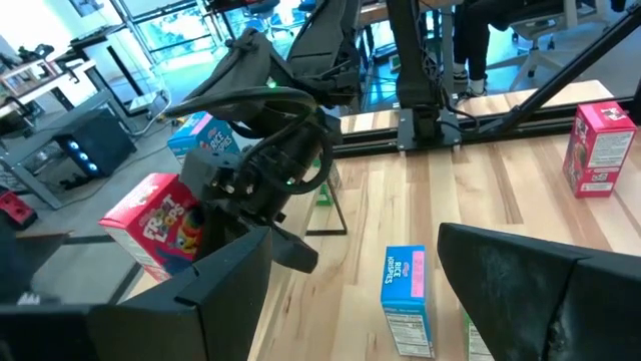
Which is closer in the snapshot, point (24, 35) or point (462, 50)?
point (462, 50)

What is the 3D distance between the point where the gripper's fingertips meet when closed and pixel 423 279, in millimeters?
259

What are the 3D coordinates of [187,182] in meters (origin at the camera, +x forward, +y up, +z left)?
(0.310, 0.002, 0.130)

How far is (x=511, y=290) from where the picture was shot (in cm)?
7.0

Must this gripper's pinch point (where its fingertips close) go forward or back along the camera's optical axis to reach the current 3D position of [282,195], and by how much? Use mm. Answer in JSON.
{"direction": "forward", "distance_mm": 220}

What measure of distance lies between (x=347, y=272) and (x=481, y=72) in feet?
6.628

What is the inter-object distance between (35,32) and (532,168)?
5212 millimetres

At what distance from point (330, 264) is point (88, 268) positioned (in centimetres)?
264.1

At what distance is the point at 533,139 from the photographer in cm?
64.1

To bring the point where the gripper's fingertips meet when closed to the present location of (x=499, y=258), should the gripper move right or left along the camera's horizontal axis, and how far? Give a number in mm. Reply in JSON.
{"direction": "right", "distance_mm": 31}

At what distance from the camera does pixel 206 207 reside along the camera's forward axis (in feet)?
1.142

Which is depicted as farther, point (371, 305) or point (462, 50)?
point (462, 50)

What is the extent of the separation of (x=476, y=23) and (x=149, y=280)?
7.036 ft

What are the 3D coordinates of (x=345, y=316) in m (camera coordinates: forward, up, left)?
(0.475, -0.193, -0.032)

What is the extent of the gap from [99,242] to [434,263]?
2986 millimetres

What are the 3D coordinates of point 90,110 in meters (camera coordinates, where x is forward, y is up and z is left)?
(3.598, 0.826, 2.612)

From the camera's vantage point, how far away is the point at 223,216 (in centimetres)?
34.0

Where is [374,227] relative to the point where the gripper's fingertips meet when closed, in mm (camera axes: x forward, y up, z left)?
(482, -59, -82)

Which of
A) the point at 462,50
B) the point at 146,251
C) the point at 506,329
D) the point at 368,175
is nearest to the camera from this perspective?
the point at 506,329

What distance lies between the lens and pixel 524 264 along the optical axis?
0.224ft

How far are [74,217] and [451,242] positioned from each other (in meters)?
3.868

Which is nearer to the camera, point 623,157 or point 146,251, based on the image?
point 146,251

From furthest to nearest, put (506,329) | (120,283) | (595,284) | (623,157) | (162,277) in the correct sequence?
(120,283) → (623,157) → (162,277) → (506,329) → (595,284)

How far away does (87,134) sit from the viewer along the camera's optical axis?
11.124 feet

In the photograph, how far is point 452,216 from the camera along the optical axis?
21.82 inches

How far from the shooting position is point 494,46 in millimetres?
2646

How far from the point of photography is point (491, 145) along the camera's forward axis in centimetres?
66.6
